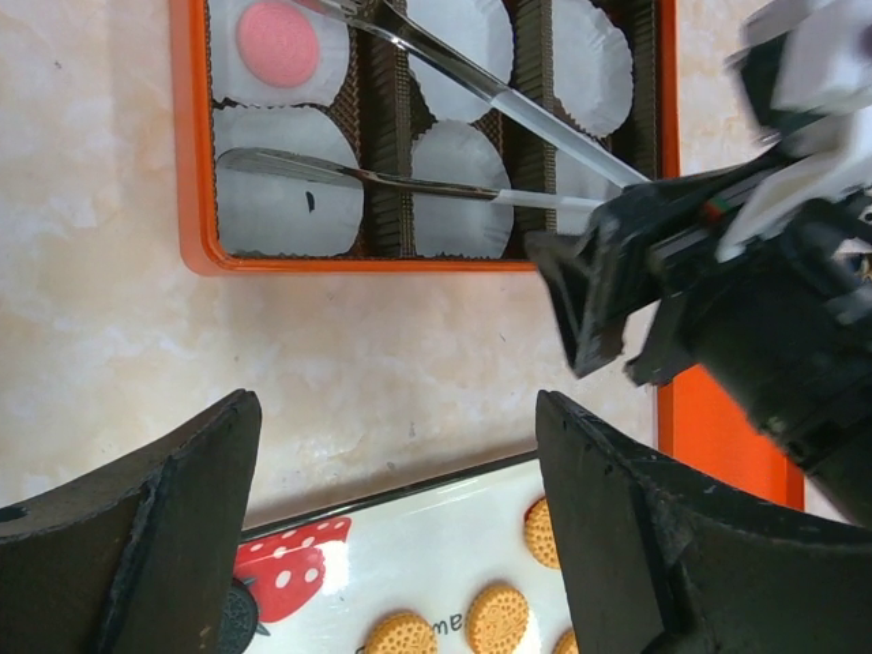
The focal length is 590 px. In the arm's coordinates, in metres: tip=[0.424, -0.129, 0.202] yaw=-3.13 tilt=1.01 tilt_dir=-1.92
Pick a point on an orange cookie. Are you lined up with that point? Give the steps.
Orange cookie: pixel (499, 609)
Spot straight below the gripper: (221, 377)
Offset right in the picture ~ 0.183 m
Offset up in the picture ~ -0.155 m
Picture right, in the arm's axes = (cos(yaw), sin(yaw)) = (cos(-3.13), sin(-3.13)) = (-1.000, -0.012)
Picture up, in the arm's axes = (-sin(yaw), cos(yaw)) = (0.012, -1.000)
Move = offset right * picture right + offset up * picture up = 0.183 * (-1.000, -0.012) + (-0.155) * (0.012, -1.000) = (-0.185, 0.153) m
Target = tip + move = (0.424, -0.129) + (-0.185, 0.153) = (0.239, 0.024) m
Length of the move = sqrt((-0.185)**2 + 0.153**2) = 0.240 m
Lined up (within 0.02 m)? 0.240 >= 0.02, so no
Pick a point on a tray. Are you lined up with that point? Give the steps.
Tray: pixel (420, 545)
Spot straight below the gripper: (221, 377)
Offset right in the picture ~ 0.125 m
Offset up in the picture ~ -0.105 m
Picture right, in the arm's axes = (cos(yaw), sin(yaw)) = (cos(-3.13), sin(-3.13)) = (-1.000, -0.012)
Picture up, in the arm's axes = (-sin(yaw), cos(yaw)) = (0.012, -1.000)
Move = offset right * picture right + offset up * picture up = 0.125 * (-1.000, -0.012) + (-0.105) * (0.012, -1.000) = (-0.126, 0.103) m
Target = tip + move = (0.424, -0.129) + (-0.126, 0.103) = (0.298, -0.026) m
Length of the move = sqrt((-0.126)**2 + 0.103**2) = 0.163 m
Lined up (within 0.02 m)? 0.163 >= 0.02, so no
